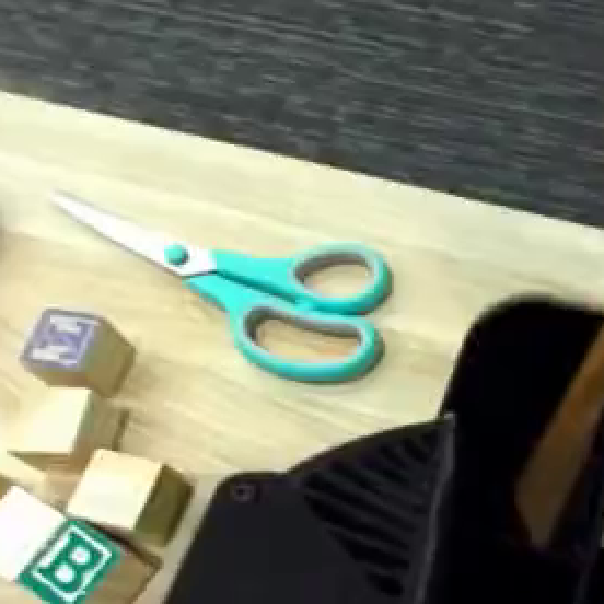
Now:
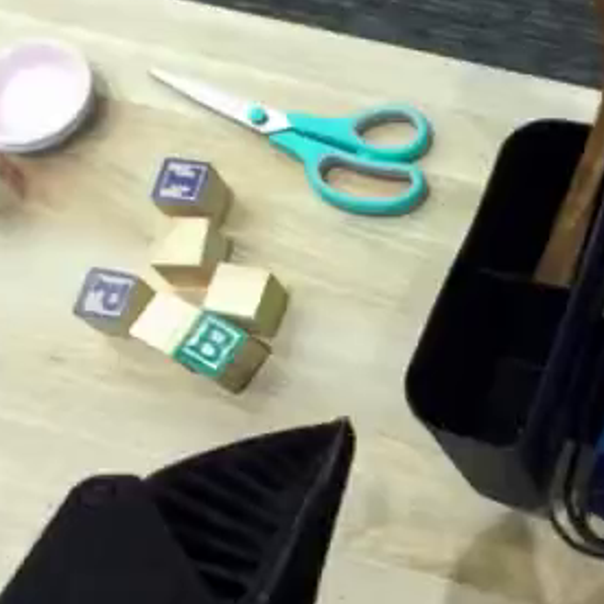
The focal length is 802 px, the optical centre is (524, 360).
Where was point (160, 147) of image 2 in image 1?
[50, 292]
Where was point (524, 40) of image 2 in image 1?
[515, 158]
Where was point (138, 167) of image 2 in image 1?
[19, 316]
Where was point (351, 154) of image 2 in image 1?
[288, 304]
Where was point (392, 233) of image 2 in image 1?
[333, 405]
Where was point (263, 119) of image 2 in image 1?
[183, 259]
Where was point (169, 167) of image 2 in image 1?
[50, 321]
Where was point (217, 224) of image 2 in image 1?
[108, 393]
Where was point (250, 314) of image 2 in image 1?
[129, 523]
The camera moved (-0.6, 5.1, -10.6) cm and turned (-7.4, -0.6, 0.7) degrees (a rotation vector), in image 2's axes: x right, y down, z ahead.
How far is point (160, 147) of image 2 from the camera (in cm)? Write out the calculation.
Same point in image 1: (50, 292)
Lens distortion: small
Without the rotation = (50, 292) rotated by (7.4, 0.6, -0.7) degrees = (51, 193)
Shift in x = 51 - 160 = -109 px
Pixels from centre = 51 - 524 = -473 px
Depth = (focal length × move right - pixels from centre × move ahead) / shift = (802 × (-0.6) - (-473) × (-10.6)) / (-109) = (-481.2 - 5013.8) / (-109) = -5495 / (-109) = 50.4 cm
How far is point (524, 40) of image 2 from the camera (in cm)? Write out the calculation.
Same point in image 1: (515, 158)
Lens distortion: small
Without the rotation = (515, 158) rotated by (7.4, 0.6, -0.7) degrees = (520, 44)
Shift in x = 520 - 524 = -4 px, too small to triangulate
Depth by eye ≈ 162.3 cm
